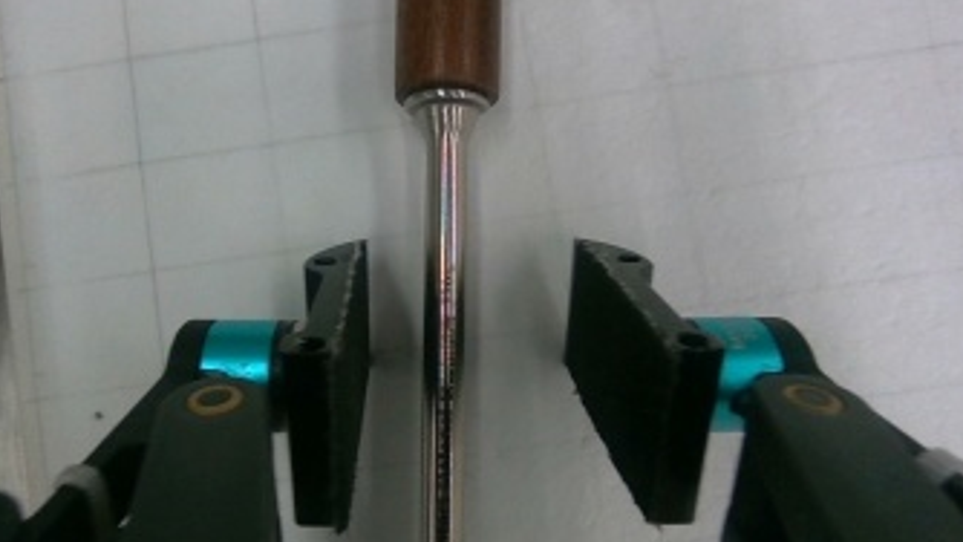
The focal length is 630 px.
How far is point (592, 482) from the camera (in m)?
0.10
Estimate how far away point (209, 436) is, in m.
0.06
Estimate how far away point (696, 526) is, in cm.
10.4
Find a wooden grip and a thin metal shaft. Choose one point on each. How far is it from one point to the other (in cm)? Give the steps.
Wooden grip: pixel (459, 33), depth ≈ 9.7 cm
Thin metal shaft: pixel (445, 108), depth ≈ 10.0 cm
Gap in the image plane ≈ 1.1 cm
Depth gap = 10.0 - 9.7 = 0.3 cm
Straight-line distance = sqrt(gap in the image plane^2 + depth gap^2) = sqrt(1.1^2 + 0.3^2) = 1.1 cm
